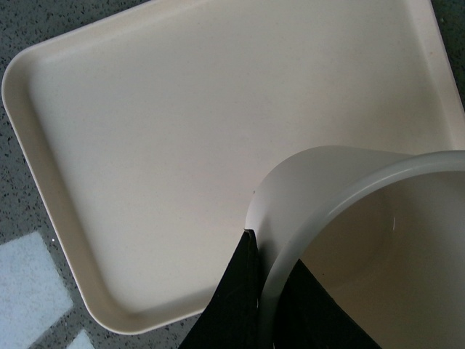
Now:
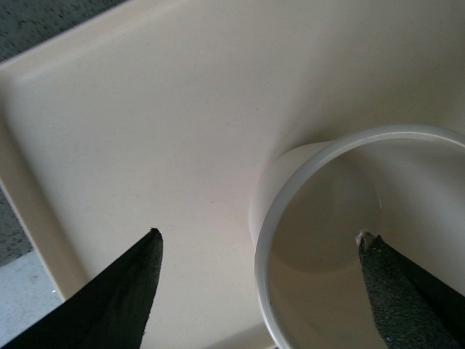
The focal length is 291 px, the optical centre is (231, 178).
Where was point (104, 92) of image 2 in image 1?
[112, 77]
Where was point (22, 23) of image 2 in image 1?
[51, 15]
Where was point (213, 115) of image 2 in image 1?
[200, 105]
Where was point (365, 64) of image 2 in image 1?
[328, 74]
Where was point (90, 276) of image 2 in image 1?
[85, 230]
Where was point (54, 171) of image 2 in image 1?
[63, 138]
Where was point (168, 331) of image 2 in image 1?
[145, 283]
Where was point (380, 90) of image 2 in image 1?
[339, 97]
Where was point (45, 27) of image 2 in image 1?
[69, 19]
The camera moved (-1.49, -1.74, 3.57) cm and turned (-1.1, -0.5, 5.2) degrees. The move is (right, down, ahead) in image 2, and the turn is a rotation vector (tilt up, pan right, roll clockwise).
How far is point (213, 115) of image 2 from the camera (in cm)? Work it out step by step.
Same point in image 1: (200, 105)
Lens distortion: small
With the camera's turn undone = (200, 105) rotated by (1.1, 0.5, -5.2) degrees = (196, 102)
Shift in x = 196 - 213 = -17 px
Pixels from centre = 196 - 231 = -35 px
Depth = (focal length * move right - pixels from centre * move ahead) / shift = (291 * (-1.49) - (-35) * 3.57) / (-17) = (-433.59 - (-124.95)) / (-17) = -308.64 / (-17) = 18.2 cm
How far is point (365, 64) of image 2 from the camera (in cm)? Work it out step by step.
Same point in image 1: (328, 74)
Lens distortion: small
With the camera's turn undone = (328, 74) rotated by (1.1, 0.5, -5.2) degrees = (321, 59)
Shift in x = 321 - 365 = -44 px
Pixels from centre = 321 - 231 = 90 px
Depth = (focal length * move right - pixels from centre * move ahead) / shift = (291 * (-1.49) - 90 * 3.57) / (-44) = (-433.59 - 321.3) / (-44) = -754.89 / (-44) = 17.2 cm
